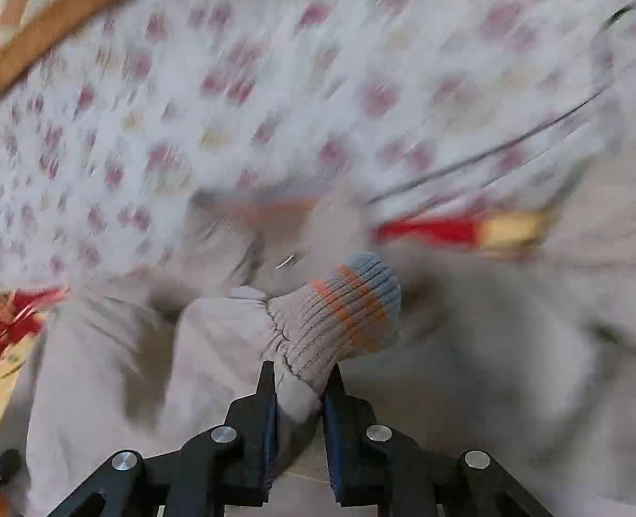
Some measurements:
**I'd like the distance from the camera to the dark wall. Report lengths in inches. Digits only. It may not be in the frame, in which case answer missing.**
missing

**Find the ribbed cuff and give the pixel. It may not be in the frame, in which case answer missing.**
344,309

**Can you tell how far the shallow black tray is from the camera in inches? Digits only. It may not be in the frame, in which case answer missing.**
missing

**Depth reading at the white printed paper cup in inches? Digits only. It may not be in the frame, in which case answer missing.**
missing

